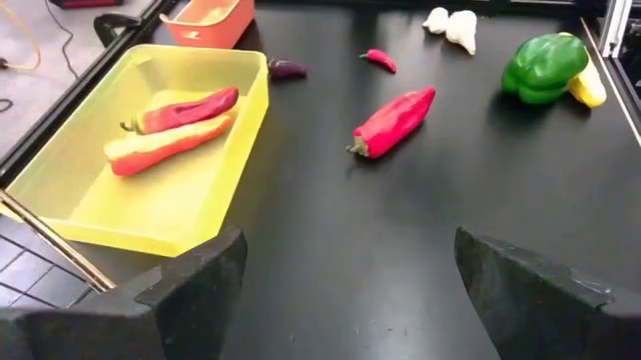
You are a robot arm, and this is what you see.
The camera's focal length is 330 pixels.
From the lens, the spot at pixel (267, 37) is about fifty-three centimetres away.
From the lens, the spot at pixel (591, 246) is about thirty-one centimetres away.
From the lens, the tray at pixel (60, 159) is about thirty-three centimetres away.
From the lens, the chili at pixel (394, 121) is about thirty-seven centimetres away.
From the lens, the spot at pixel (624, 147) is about thirty-seven centimetres away.
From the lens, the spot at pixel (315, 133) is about forty centimetres away.
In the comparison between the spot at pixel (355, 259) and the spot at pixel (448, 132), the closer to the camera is the spot at pixel (355, 259).
